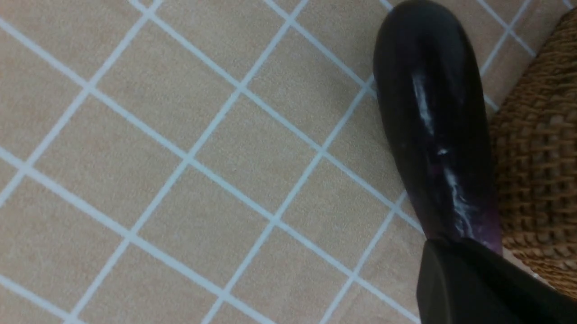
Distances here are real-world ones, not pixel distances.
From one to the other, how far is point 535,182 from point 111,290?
7.49 inches

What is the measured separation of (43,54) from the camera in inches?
6.32

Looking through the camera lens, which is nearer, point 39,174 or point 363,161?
point 39,174

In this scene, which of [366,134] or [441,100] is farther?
[366,134]

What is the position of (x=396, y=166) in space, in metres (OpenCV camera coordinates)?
(0.048, 0.000, 0.185)

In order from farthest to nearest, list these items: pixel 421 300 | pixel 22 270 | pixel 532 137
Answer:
pixel 532 137 > pixel 22 270 > pixel 421 300

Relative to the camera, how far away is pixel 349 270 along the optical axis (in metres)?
0.197

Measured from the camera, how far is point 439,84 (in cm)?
16.3

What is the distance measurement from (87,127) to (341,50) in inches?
4.66

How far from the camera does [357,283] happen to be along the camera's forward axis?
198mm

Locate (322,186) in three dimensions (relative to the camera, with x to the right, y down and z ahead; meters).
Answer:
(0.015, 0.009, 0.193)

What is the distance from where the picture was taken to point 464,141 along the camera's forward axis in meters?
0.167

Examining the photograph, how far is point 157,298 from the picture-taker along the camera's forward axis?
0.563ft

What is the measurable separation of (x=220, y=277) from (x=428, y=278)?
100 mm

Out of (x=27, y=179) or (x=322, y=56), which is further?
(x=322, y=56)

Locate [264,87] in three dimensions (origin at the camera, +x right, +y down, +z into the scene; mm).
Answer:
(-12, -36, 186)

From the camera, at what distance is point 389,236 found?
8.00 inches

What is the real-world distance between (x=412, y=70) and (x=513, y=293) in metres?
0.099

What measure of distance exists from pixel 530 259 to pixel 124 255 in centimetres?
19.0

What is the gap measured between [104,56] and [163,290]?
0.100m

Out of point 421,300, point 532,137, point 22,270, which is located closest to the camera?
point 421,300

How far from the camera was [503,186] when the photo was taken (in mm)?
202

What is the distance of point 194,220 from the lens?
17.6 centimetres
